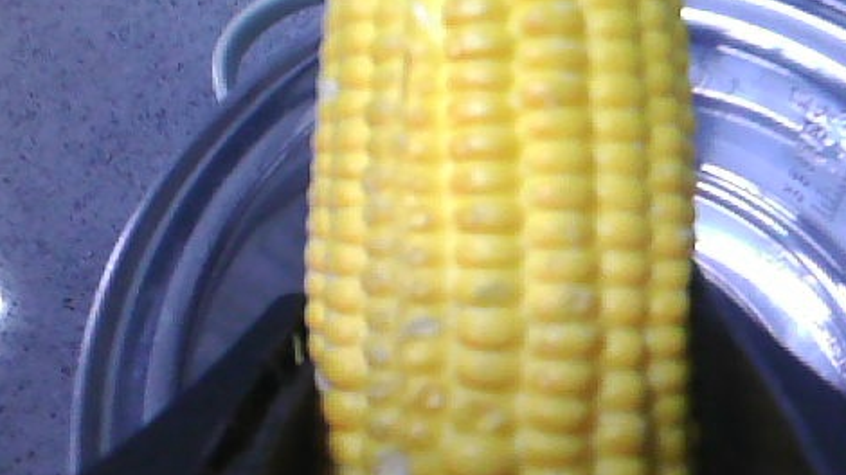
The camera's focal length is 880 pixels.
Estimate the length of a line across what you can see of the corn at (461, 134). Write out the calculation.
Actual size: about 4.3 cm
Opposite edges: (317, 134), (690, 134)
Size in the image = 690 - 317 = 373 px
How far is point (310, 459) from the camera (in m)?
0.076
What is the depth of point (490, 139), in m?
0.090
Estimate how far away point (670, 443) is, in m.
0.082
